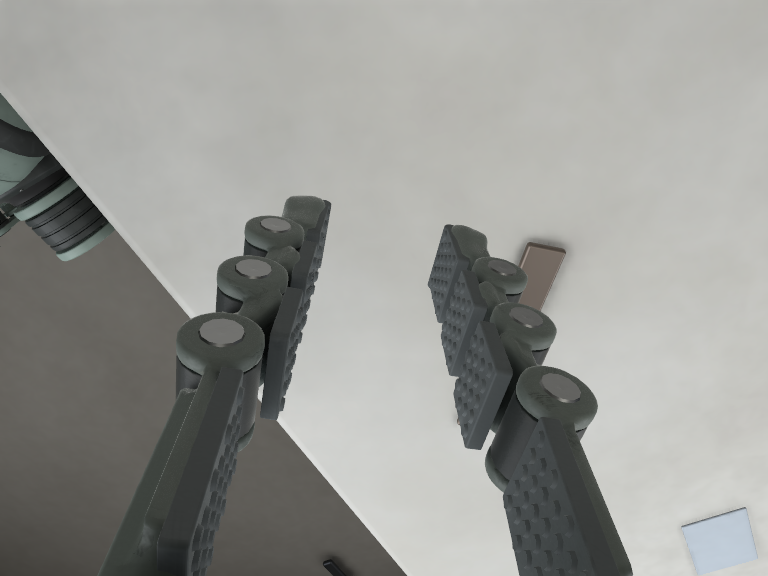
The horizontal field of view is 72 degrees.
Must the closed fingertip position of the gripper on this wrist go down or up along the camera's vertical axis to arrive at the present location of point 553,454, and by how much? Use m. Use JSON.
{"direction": "down", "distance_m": 0.031}

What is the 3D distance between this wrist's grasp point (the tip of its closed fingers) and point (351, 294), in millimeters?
337

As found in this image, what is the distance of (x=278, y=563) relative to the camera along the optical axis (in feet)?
6.42

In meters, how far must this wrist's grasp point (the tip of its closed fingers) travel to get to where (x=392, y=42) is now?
0.29

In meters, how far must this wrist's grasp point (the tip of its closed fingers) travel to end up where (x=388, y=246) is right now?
0.31

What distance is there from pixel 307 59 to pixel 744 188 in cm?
37.3

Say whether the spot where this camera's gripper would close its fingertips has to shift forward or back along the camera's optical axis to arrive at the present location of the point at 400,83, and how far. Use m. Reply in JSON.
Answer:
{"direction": "forward", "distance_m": 0.244}

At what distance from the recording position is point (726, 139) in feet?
1.38

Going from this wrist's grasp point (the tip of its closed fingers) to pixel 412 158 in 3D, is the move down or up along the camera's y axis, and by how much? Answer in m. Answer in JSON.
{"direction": "up", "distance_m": 0.100}

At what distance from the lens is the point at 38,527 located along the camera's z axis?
1.82 m

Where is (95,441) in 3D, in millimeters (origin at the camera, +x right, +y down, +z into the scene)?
(-888, 473, 1618)

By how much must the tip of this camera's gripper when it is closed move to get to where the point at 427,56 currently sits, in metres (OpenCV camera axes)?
(0.032, -0.165, 0.235)

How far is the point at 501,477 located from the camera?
0.342 ft

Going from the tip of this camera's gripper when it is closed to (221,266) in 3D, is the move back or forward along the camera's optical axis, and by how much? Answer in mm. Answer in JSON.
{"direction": "back", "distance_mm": 38}

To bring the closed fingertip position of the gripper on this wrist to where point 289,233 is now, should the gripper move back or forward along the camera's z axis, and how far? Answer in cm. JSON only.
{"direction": "back", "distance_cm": 1.8}

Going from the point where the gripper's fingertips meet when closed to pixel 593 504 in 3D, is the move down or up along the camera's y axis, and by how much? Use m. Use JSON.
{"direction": "down", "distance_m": 0.036}

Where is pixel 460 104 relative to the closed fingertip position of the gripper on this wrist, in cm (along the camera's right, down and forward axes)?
(5.9, -13.6, 25.2)

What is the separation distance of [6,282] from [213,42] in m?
1.28

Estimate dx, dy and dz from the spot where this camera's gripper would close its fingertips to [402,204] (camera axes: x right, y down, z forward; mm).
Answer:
(16, -66, 292)

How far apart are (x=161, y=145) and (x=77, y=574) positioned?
2.18m
